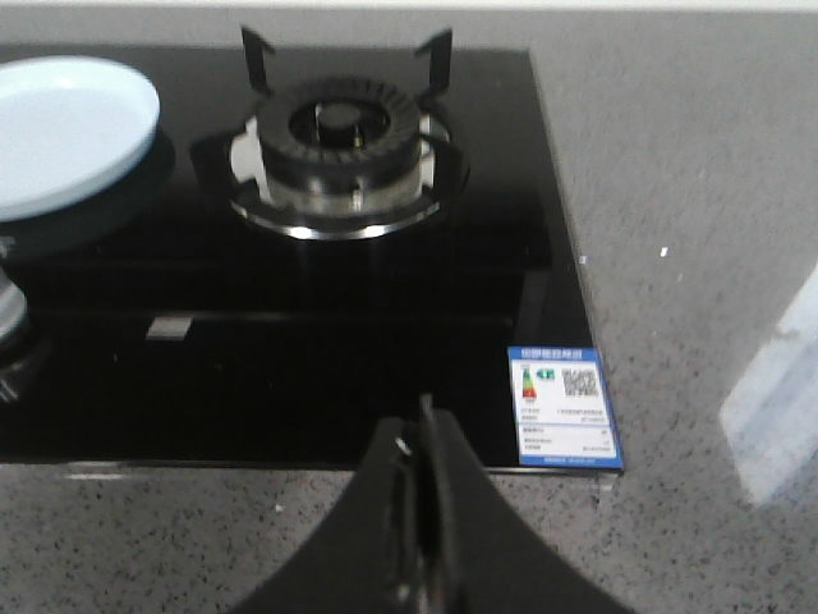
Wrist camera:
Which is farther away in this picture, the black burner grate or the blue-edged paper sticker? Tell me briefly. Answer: The black burner grate.
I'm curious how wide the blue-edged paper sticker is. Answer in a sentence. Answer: I'd estimate 4.7 cm.
